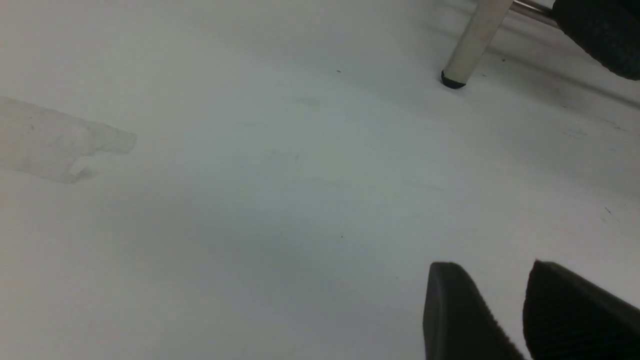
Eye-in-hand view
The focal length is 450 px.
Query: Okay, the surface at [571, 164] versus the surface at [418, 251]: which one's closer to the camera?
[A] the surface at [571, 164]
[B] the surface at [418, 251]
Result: [B] the surface at [418, 251]
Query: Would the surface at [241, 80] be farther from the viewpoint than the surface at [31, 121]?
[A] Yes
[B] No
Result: [A] Yes
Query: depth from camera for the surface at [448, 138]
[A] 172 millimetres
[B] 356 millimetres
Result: [B] 356 millimetres
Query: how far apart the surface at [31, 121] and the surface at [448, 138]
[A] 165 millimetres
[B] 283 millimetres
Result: [B] 283 millimetres
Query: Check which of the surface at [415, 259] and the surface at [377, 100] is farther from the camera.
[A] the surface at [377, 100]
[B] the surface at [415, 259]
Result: [A] the surface at [377, 100]
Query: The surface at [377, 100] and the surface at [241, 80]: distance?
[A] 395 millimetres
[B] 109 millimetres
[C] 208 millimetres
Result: [B] 109 millimetres
